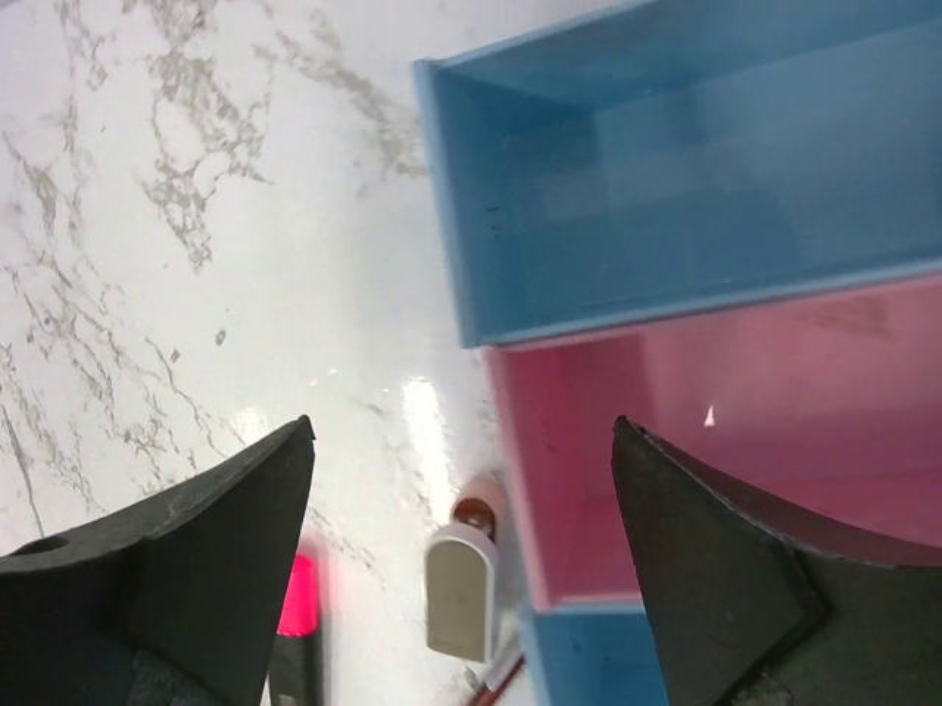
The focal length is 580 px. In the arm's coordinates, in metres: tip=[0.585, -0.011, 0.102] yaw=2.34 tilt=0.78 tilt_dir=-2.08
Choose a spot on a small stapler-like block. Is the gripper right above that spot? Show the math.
Small stapler-like block: pixel (459, 596)
Going straight down, the gripper lands at: (519, 382)
Offset right in the picture ≈ -0.015 m
Offset up in the picture ≈ -0.074 m
Picture right, in the arm's axes = (cos(yaw), sin(yaw)) = (cos(2.34), sin(2.34)) = (-0.696, 0.718)
Picture up, in the arm's axes = (-sin(yaw), cos(yaw)) = (-0.718, -0.696)
Move = offset right · picture right + offset up · picture up = -0.015 · (-0.696, 0.718) + (-0.074) · (-0.718, -0.696) = (0.064, 0.041) m
Goal = tip + move = (0.585, -0.011) + (0.064, 0.041) = (0.649, 0.030) m
Distance to move = √(0.064² + 0.041²) = 0.076 m
Lined up (within 0.02 m)? 0.076 ≥ 0.02, so no
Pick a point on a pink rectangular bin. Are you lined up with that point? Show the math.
Pink rectangular bin: pixel (736, 443)
Going straight down, the gripper lands at: (519, 382)
Offset right in the picture ≈ 0.080 m
Offset up in the picture ≈ -0.019 m
Picture right, in the arm's axes = (cos(yaw), sin(yaw)) = (cos(2.34), sin(2.34)) = (-0.696, 0.718)
Picture up, in the arm's axes = (-sin(yaw), cos(yaw)) = (-0.718, -0.696)
Move = offset right · picture right + offset up · picture up = 0.080 · (-0.696, 0.718) + (-0.019) · (-0.718, -0.696) = (-0.042, 0.071) m
Goal = tip + move = (0.585, -0.011) + (-0.042, 0.071) = (0.543, 0.060) m
Distance to move = √((-0.042)² + 0.071²) = 0.082 m
Lined up (within 0.02 m)? 0.082 ≥ 0.02, so no
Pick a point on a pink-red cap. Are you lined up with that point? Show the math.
Pink-red cap: pixel (298, 603)
Going straight down, the gripper lands at: (519, 382)
Offset right in the picture ≈ -0.099 m
Offset up in the picture ≈ -0.104 m
Picture right, in the arm's axes = (cos(yaw), sin(yaw)) = (cos(2.34), sin(2.34)) = (-0.696, 0.718)
Picture up, in the arm's axes = (-sin(yaw), cos(yaw)) = (-0.718, -0.696)
Move = offset right · picture right + offset up · picture up = -0.099 · (-0.696, 0.718) + (-0.104) · (-0.718, -0.696) = (0.144, 0.001) m
Goal = tip + move = (0.585, -0.011) + (0.144, 0.001) = (0.729, -0.010) m
Distance to move = √(0.144² + 0.001²) = 0.144 m
Lined up (within 0.02 m)? 0.144 ≥ 0.02, so no
